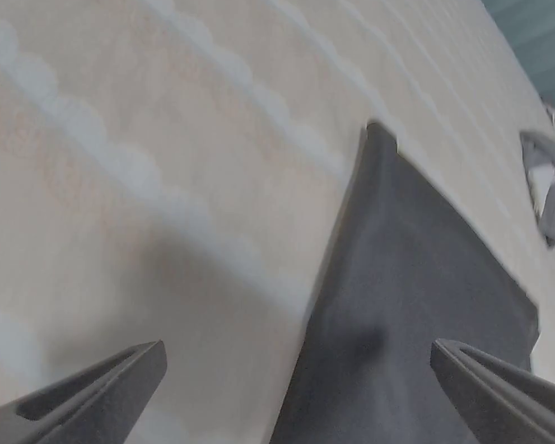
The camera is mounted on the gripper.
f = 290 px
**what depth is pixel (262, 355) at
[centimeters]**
11.9 cm.

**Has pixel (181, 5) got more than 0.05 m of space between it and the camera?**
Yes.

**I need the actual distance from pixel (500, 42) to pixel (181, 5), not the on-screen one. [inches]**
40.5 in.

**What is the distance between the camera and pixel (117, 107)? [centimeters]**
10.6 cm.

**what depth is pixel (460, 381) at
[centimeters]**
7.1 cm.

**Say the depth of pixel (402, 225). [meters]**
0.155 m.

